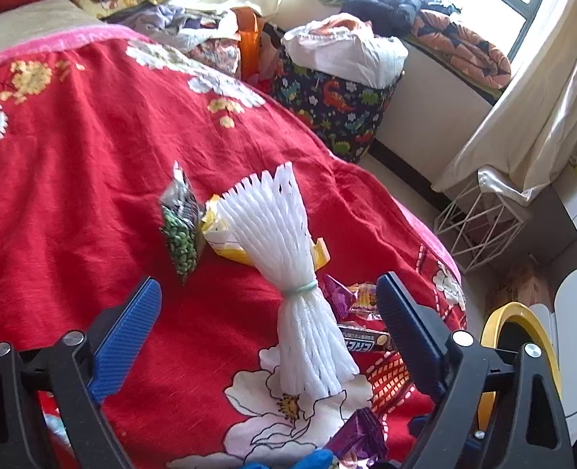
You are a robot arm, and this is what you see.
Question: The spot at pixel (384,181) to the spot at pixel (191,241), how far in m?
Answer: About 1.37 m.

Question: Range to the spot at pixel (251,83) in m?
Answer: 1.39 m or so.

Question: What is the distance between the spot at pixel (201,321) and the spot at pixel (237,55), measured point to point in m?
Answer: It comes to 1.36 m.

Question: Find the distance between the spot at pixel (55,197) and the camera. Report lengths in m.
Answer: About 0.16 m from the camera.

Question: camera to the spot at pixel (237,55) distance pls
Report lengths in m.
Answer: Roughly 1.16 m from the viewpoint.

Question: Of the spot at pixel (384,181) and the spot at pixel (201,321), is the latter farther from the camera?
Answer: no

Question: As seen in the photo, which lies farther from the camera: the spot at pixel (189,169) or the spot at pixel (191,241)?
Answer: The more distant is the spot at pixel (189,169).

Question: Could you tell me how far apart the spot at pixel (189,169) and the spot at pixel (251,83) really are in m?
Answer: Looks like 1.38 m.

